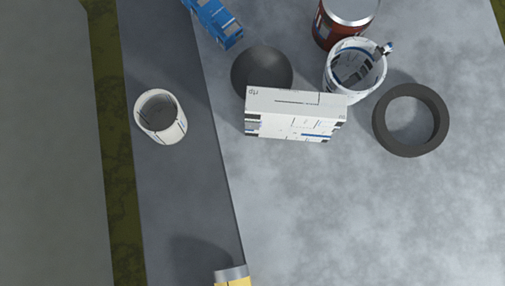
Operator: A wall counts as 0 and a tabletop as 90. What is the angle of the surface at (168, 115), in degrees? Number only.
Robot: 90
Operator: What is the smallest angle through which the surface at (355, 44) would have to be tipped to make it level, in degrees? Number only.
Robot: 87
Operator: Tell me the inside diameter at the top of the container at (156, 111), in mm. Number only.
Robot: 52
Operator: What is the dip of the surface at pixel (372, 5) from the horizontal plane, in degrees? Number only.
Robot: 0
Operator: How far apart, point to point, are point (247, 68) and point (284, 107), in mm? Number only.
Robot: 172
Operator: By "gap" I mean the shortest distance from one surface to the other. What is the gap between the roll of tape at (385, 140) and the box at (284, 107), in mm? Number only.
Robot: 62
